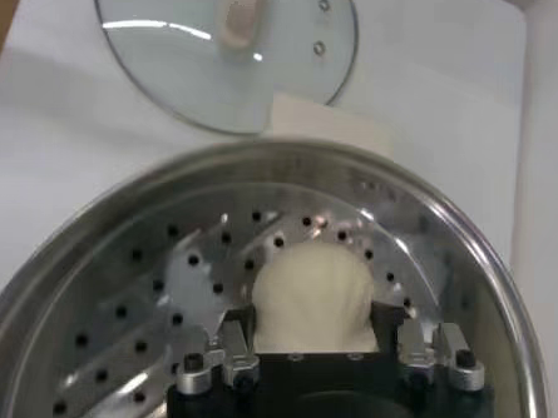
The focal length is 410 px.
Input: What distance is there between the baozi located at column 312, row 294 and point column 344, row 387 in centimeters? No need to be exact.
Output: about 8 cm
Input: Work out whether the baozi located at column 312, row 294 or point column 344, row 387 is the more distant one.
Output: the baozi located at column 312, row 294
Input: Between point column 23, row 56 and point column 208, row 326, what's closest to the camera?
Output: point column 208, row 326
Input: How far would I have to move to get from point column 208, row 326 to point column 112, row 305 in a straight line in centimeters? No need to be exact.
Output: about 6 cm
